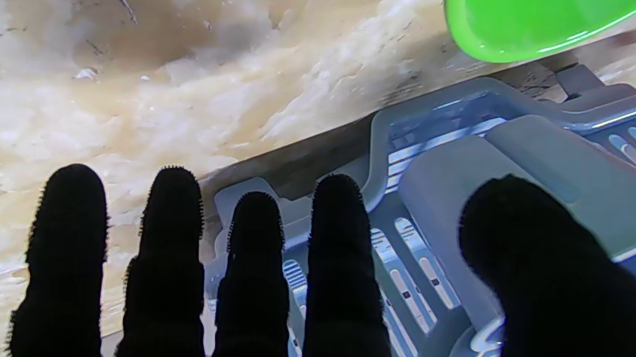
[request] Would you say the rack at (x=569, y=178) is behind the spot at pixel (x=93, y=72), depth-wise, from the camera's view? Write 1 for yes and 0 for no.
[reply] 1
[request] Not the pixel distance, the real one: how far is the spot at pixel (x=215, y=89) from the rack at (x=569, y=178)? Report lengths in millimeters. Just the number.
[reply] 190
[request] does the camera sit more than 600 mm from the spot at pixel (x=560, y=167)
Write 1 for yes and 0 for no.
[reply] 0
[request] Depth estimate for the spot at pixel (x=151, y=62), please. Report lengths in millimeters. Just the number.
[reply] 176
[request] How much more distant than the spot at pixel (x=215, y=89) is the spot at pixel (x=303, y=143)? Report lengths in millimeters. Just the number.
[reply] 92
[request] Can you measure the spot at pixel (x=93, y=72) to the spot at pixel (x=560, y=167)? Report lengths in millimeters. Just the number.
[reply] 241
